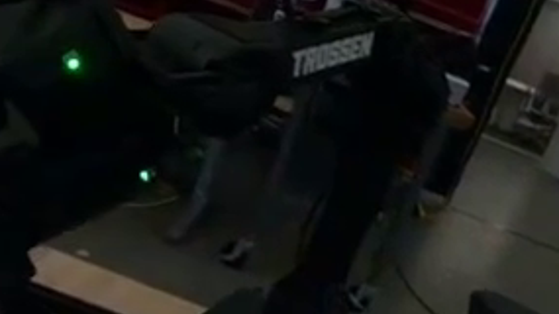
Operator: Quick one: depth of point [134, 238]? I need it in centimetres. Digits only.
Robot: 287.3
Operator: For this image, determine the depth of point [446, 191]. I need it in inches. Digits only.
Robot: 187.1
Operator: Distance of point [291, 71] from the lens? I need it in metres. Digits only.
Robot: 0.421
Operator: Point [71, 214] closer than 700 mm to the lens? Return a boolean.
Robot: True
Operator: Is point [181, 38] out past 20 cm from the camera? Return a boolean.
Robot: True
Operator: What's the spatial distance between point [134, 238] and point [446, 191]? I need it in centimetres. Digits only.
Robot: 268.4
